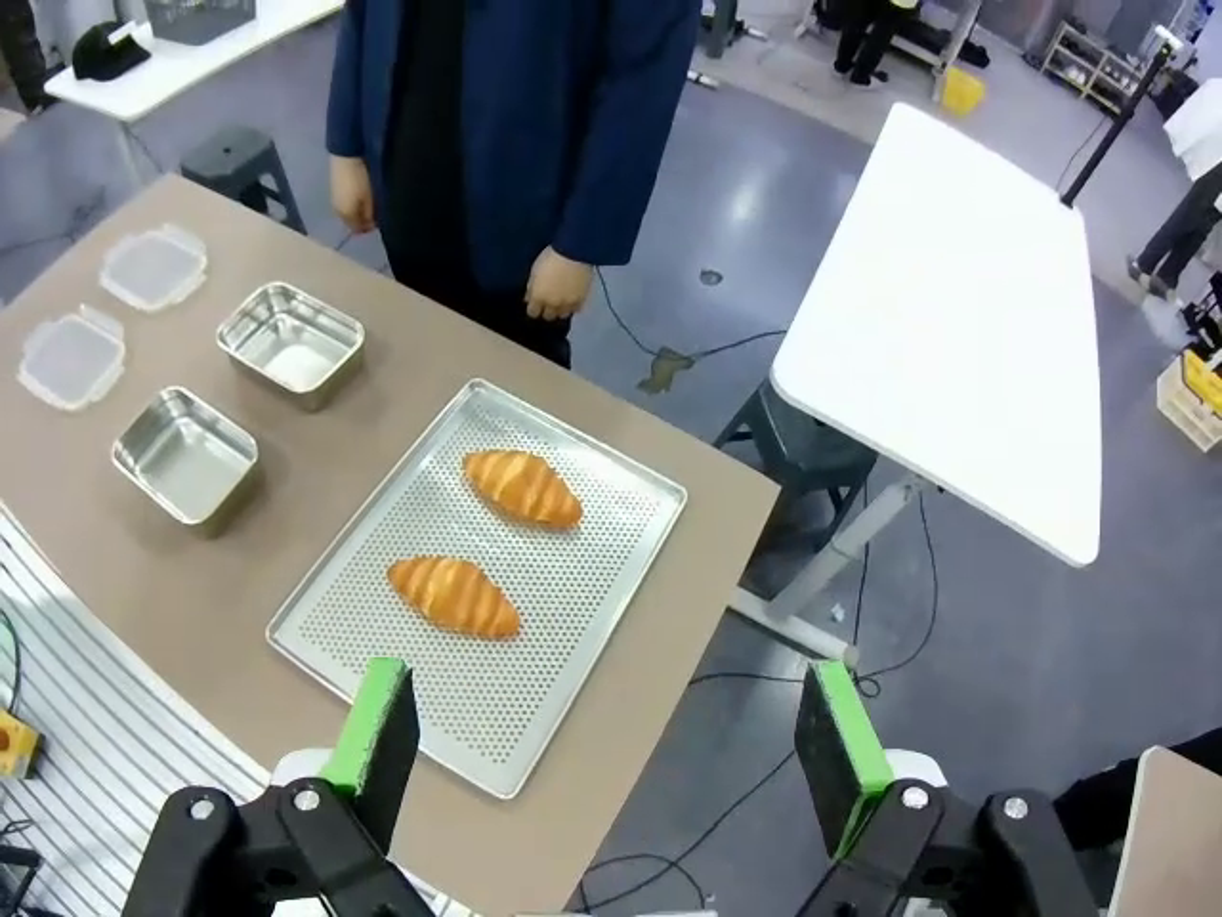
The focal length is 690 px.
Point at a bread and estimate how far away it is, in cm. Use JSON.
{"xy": [447, 591], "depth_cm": 66.7}
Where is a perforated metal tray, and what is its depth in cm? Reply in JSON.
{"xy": [493, 698], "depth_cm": 66.4}
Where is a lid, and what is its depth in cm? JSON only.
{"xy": [149, 268], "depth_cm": 87.8}
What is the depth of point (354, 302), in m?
0.897
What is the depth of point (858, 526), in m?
1.239
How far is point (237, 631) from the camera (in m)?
0.652
